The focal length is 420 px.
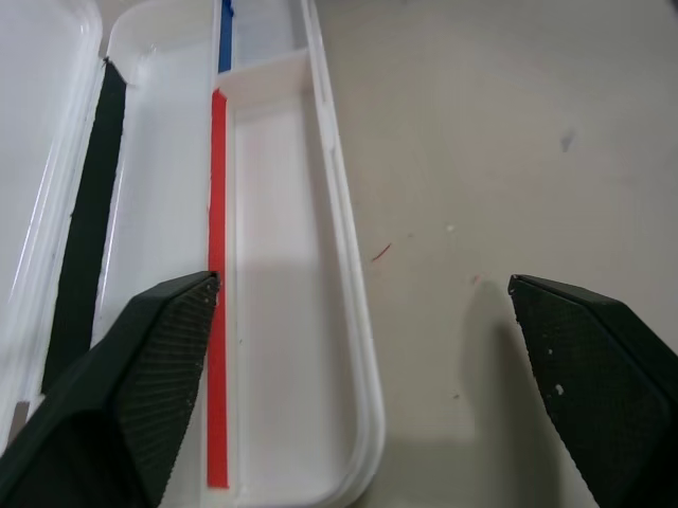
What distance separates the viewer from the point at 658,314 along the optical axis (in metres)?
0.10

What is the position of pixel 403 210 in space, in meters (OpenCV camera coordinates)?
(0.020, -0.014, 0.132)

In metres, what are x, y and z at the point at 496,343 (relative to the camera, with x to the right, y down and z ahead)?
(0.041, 0.023, 0.108)

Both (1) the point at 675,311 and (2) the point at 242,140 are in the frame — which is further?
(2) the point at 242,140

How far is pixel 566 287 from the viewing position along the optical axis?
0.282 ft

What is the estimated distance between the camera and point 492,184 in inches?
5.12

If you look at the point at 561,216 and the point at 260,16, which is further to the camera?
the point at 260,16

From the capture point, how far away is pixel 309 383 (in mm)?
111

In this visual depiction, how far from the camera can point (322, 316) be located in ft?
0.39

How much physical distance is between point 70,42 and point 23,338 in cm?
10.9

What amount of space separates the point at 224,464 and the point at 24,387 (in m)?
0.06

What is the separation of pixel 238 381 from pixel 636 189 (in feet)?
0.41

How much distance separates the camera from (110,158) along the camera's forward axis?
14.8 centimetres

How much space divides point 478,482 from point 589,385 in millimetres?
39

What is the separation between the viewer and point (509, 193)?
5.02 inches

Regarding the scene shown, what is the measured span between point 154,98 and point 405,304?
0.13 meters

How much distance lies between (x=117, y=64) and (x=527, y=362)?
18.1 centimetres

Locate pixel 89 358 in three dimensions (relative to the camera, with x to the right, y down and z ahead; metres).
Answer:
(-0.037, 0.015, 0.061)

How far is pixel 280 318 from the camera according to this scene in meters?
0.12

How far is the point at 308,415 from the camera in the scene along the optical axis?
107 millimetres

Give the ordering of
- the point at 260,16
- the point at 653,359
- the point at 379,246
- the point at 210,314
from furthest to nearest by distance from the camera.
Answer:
the point at 260,16 > the point at 379,246 > the point at 210,314 > the point at 653,359

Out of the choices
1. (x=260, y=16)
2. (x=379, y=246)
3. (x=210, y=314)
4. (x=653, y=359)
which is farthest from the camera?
(x=260, y=16)

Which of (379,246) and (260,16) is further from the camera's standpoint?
(260,16)
